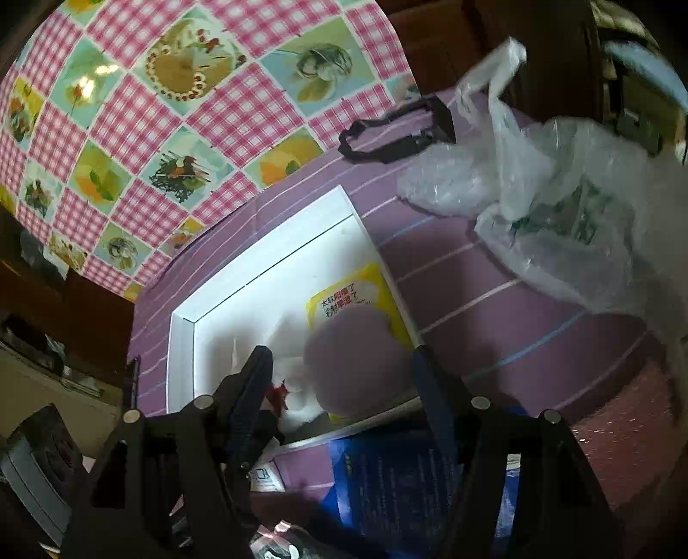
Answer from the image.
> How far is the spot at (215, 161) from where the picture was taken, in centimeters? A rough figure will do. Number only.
34
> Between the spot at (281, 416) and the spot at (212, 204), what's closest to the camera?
spot at (281, 416)
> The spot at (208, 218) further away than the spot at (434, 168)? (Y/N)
Y
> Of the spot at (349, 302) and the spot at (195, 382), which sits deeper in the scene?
spot at (195, 382)
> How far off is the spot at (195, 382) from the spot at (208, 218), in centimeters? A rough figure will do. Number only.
28
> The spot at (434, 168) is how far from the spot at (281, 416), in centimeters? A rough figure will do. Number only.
21
